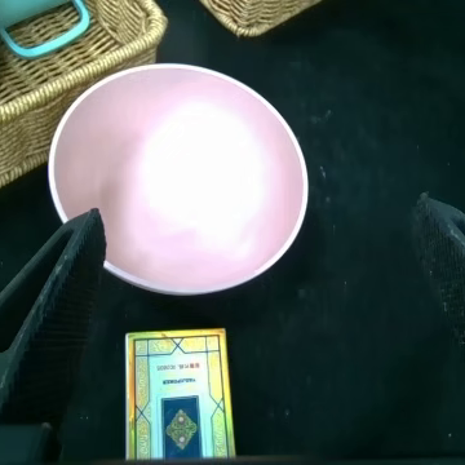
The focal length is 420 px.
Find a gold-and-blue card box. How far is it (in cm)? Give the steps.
Location: (178, 411)
Edges: (127, 397), (229, 392)
Size in the image = sqrt((229 - 127)**2 + (397 - 392)**2) = 102 px
Physical size ~ 5.9 cm
Distance from the camera = focal length * physical size / size in the image = 420 * 5.9 / 102 = 24.3 cm
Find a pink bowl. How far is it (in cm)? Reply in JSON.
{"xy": [176, 154], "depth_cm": 30.3}
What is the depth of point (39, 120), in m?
0.26
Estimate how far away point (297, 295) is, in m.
0.30
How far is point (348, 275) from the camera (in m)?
0.31
